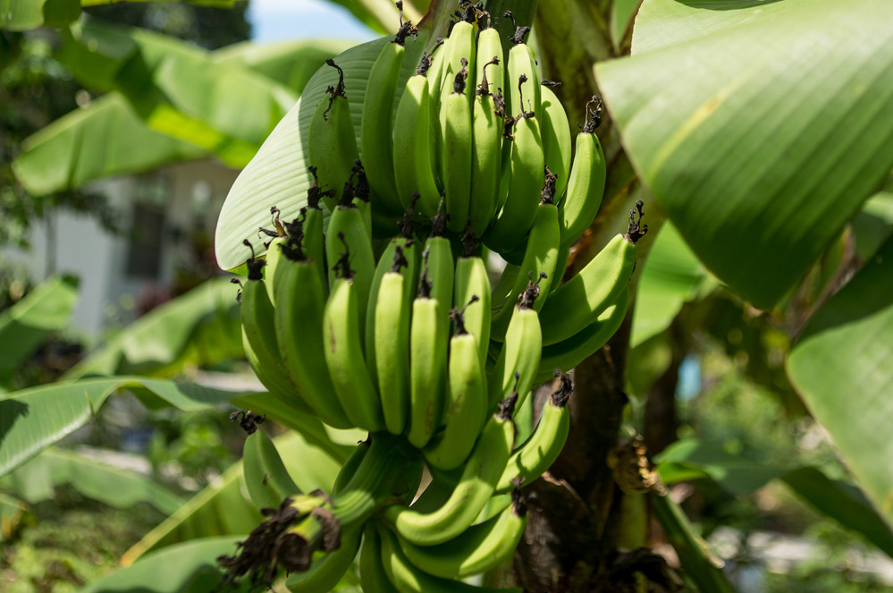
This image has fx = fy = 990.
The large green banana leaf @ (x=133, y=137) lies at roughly 217.4 cm from the camera.
